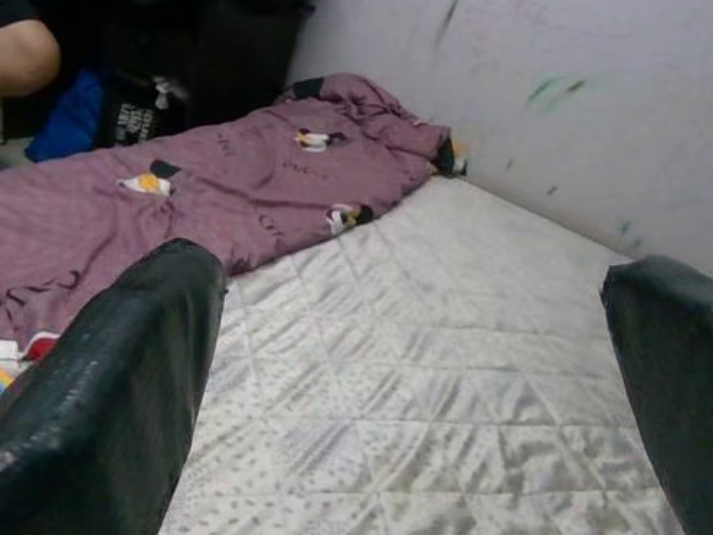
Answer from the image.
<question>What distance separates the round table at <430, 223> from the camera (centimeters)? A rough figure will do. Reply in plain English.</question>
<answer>I don't see the round table anywhere in the frame.</answer>
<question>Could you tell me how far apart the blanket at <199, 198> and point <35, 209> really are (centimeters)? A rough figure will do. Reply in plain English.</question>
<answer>Estimated: 22 cm.</answer>
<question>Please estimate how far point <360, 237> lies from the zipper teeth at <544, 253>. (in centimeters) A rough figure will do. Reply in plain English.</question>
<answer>I don't see any zipper teeth in this image.</answer>
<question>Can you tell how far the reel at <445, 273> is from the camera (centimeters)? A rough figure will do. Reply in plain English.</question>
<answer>I don't see any reel in this image.</answer>
